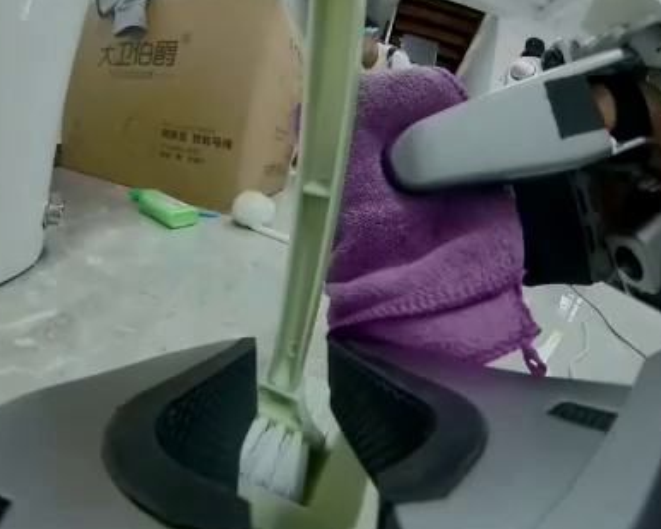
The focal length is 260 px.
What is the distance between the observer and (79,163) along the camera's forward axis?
0.590m

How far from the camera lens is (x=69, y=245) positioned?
0.295 meters

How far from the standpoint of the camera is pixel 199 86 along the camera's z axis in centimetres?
49.4

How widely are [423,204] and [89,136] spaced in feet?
3.276

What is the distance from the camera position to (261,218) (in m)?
0.564

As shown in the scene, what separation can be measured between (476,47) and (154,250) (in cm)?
481.2

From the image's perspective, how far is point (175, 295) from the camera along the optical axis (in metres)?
0.302

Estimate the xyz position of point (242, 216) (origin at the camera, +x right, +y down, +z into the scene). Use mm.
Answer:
(-199, -105, 552)

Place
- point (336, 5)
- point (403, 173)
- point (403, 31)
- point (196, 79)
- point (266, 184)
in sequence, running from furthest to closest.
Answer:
1. point (403, 31)
2. point (266, 184)
3. point (196, 79)
4. point (403, 173)
5. point (336, 5)

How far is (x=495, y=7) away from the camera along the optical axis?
6.603 feet

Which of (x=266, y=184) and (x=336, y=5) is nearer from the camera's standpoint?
(x=336, y=5)

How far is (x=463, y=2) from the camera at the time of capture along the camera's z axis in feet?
6.931

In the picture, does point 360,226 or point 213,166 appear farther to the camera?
point 213,166

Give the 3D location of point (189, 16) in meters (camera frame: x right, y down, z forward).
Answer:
(-0.353, -0.629, 0.407)

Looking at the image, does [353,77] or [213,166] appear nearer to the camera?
[353,77]

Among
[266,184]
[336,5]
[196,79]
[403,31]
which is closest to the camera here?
[336,5]

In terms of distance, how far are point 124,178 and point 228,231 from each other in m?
0.447

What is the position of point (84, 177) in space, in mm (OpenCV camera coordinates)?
(-794, -251, 581)

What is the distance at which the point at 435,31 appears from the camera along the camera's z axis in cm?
273.4

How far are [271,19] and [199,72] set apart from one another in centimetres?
22.8

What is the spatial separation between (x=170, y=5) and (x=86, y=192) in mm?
572

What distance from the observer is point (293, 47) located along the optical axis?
0.598 meters

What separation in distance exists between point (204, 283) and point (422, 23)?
447.4cm
